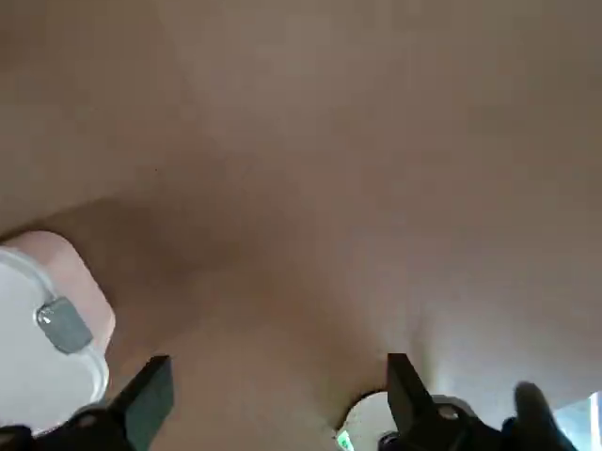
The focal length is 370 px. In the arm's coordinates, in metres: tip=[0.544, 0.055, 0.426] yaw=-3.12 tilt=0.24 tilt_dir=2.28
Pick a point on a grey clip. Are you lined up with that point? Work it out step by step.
Grey clip: at (65, 325)
Spot straight below the gripper: (254, 187)
Gap right in the image: about -0.231 m
Gap up in the image: about -0.135 m
Image right, in the arm's axes = (cos(yaw), sin(yaw)) = (cos(-3.12), sin(-3.12)) = (-1.000, -0.022)
Image up, in the arm's axes = (-sin(yaw), cos(yaw)) = (0.022, -1.000)
Move = gap right * image right + gap up * image up = -0.231 * (-1.000, -0.022) + (-0.135) * (0.022, -1.000) = (0.228, 0.140) m
Goal = tip + move = (0.544, 0.055) + (0.228, 0.140) = (0.772, 0.195) m
Length of the move = sqrt(0.228^2 + 0.140^2) = 0.268 m
Lined up (within 0.02 m)? 0.268 >= 0.02, so no
